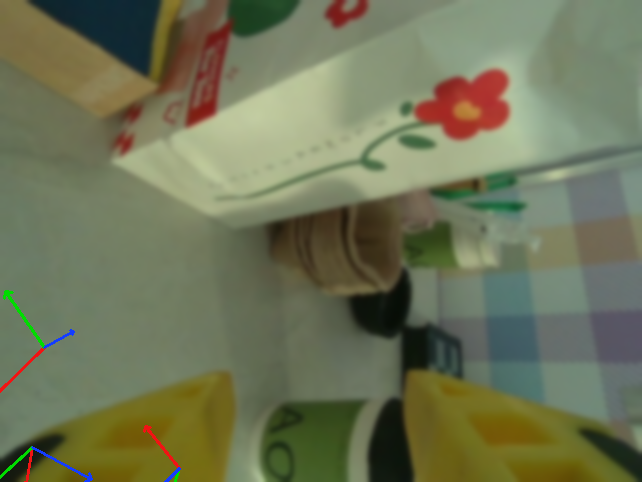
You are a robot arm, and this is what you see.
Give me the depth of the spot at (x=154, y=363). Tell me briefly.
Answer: Depth: 0.251 metres.
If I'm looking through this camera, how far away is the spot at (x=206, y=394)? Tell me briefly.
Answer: That's 0.076 metres.
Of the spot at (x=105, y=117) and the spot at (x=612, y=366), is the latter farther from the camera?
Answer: Yep.
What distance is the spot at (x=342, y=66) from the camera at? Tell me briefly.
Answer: The camera is 0.160 metres from the spot at (x=342, y=66).
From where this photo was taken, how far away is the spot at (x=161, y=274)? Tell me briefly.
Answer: Estimated at 0.265 metres.
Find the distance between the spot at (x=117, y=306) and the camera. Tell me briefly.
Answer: The camera is 0.236 metres from the spot at (x=117, y=306).
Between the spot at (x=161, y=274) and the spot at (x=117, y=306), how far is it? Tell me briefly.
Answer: roughly 0.037 metres
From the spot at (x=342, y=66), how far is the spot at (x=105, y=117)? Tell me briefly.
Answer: Around 0.167 metres, point to point.
